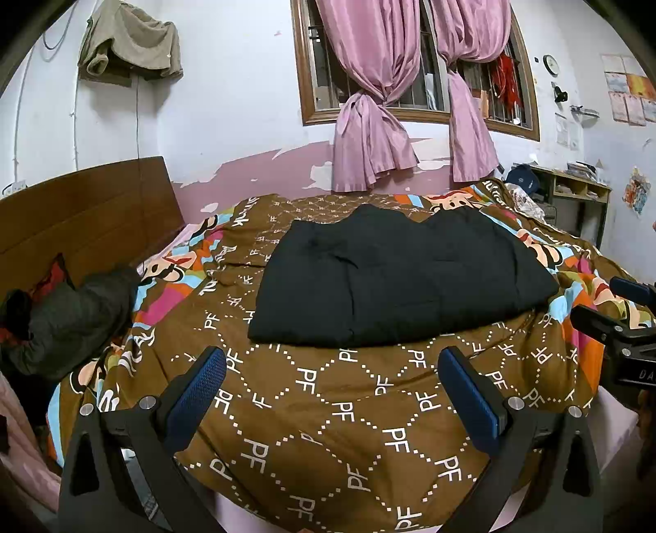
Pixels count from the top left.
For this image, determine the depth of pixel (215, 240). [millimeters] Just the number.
939
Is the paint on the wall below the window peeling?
Yes, it is
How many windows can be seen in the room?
One window
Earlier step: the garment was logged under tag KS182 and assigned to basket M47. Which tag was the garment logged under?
The garment was logged under tag KS182.
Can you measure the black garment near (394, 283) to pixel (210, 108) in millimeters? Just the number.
1463
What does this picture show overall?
It shows a bedroom with a dark piece of clothing laid out on a bed, and two black grippers reaching in from the edges.
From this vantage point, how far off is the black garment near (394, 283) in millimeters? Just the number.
331
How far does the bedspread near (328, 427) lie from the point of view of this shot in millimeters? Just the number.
257
